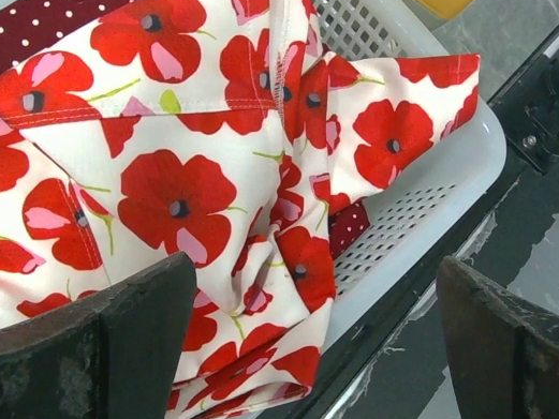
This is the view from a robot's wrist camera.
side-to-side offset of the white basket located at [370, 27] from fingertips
Right 31 millimeters
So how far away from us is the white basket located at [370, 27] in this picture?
331 millimeters
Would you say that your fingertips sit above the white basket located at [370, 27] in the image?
No
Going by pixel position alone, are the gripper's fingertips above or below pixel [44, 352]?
Above
